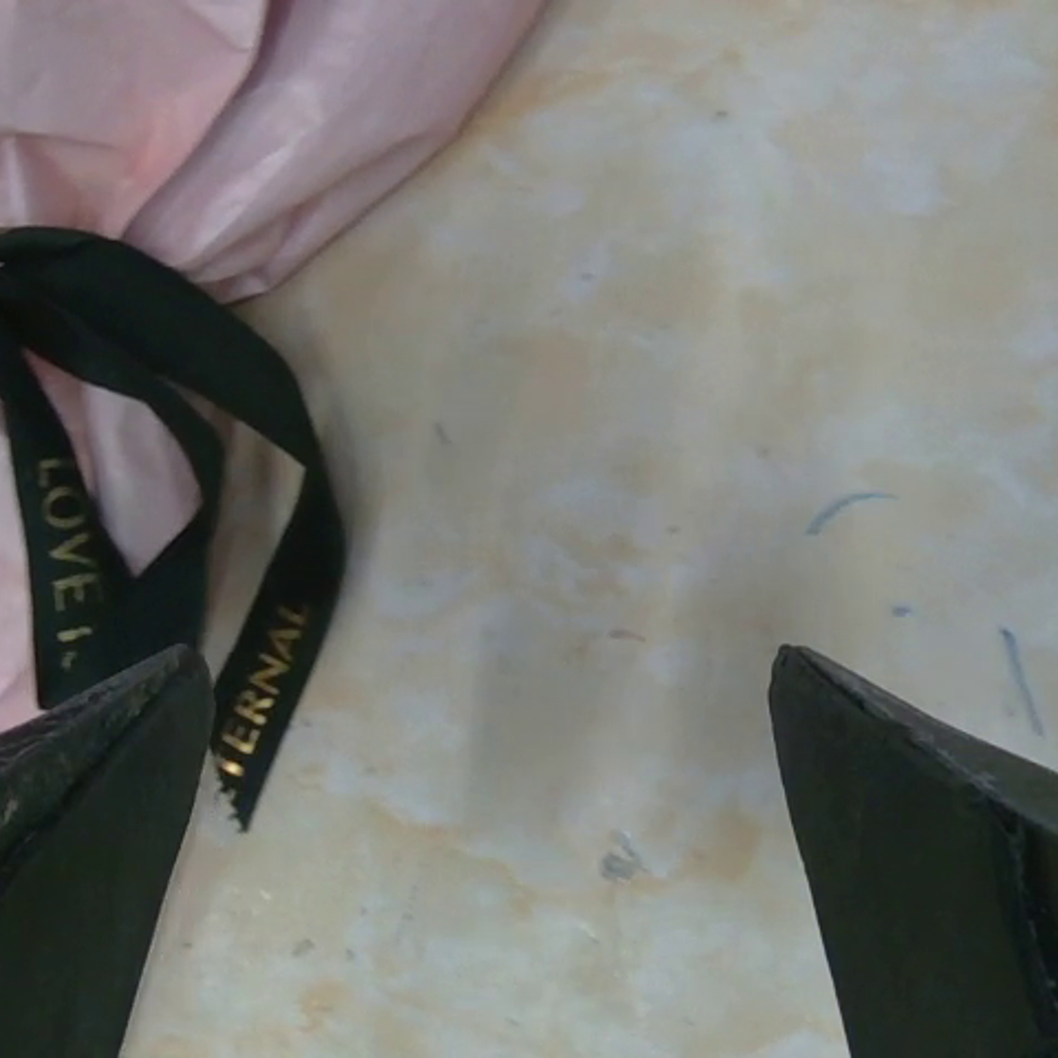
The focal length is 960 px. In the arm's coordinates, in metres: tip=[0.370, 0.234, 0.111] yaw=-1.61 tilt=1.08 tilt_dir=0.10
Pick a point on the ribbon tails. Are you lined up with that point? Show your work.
Ribbon tails: at (285, 627)
Where the gripper would land if lowered vertically: (591, 688)
Offset right in the image: about -0.083 m
Offset up in the image: about 0.017 m
Image right, in the arm's axes = (cos(yaw), sin(yaw)) = (cos(-1.61), sin(-1.61)) = (-0.039, -0.999)
Image up, in the arm's axes = (-sin(yaw), cos(yaw)) = (0.999, -0.039)
Move = offset right * image right + offset up * image up = -0.083 * (-0.039, -0.999) + 0.017 * (0.999, -0.039) = (0.020, 0.082) m
Goal = tip + move = (0.370, 0.234) + (0.020, 0.082) = (0.390, 0.316) m
Length of the move = sqrt(0.020^2 + 0.082^2) = 0.084 m
Lined up (within 0.02 m)? 0.084 >= 0.02, so no
